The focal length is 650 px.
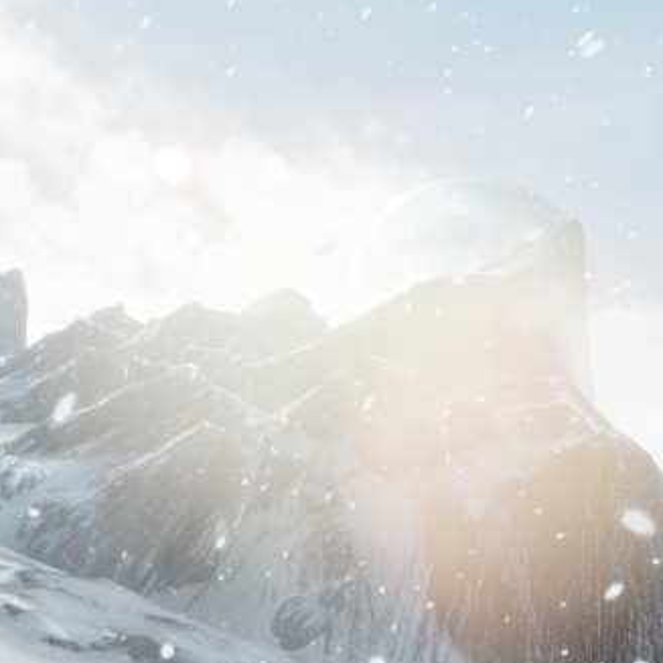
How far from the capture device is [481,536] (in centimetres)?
2084

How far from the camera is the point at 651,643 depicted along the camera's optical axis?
752 inches

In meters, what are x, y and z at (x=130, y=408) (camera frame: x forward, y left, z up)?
(20.17, 6.23, -2.36)

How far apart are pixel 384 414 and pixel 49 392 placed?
591 inches

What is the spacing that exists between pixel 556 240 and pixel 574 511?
36.5m

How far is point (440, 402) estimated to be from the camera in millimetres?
27735

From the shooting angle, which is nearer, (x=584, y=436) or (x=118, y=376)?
(x=584, y=436)

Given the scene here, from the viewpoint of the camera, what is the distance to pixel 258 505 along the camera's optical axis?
65.9 feet

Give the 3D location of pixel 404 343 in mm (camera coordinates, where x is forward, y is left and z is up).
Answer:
(43388, -4782, -730)

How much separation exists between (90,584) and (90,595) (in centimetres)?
116

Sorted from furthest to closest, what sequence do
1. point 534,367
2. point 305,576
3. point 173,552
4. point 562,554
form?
1. point 534,367
2. point 562,554
3. point 305,576
4. point 173,552

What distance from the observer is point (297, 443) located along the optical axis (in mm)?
23737

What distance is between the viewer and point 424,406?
26064 millimetres

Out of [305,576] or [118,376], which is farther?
[118,376]

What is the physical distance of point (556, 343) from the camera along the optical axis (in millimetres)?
41460

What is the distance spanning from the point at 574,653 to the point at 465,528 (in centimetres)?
423

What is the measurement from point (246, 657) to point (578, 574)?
39.1ft

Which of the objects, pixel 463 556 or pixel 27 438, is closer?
pixel 27 438

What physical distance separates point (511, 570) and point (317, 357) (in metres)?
24.5

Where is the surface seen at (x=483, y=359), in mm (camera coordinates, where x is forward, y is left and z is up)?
(40354, -9240, -1652)

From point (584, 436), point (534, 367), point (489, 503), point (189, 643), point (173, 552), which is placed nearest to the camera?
point (189, 643)

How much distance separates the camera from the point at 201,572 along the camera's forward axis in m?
16.9

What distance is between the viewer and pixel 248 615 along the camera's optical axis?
16390 millimetres
